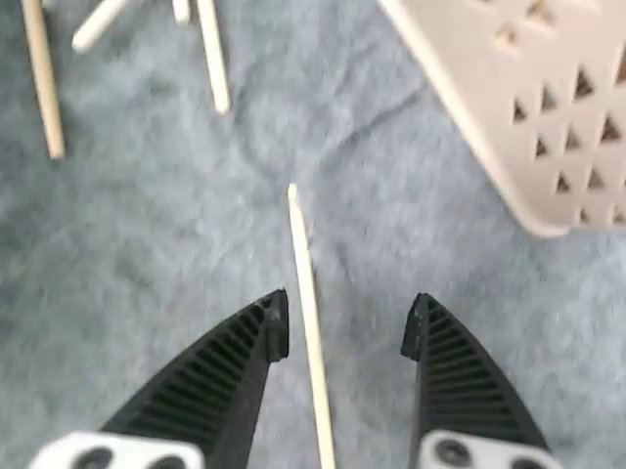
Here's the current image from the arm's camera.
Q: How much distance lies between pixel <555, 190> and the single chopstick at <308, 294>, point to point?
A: ~0.104m
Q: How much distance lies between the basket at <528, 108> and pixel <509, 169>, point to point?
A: ~0.035m
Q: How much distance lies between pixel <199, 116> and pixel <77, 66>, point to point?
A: ~0.047m
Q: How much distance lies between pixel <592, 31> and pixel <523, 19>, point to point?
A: ~0.022m
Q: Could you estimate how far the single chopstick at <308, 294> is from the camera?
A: ~0.182m
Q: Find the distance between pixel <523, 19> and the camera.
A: ~0.134m
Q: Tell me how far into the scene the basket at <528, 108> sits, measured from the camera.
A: ~0.155m
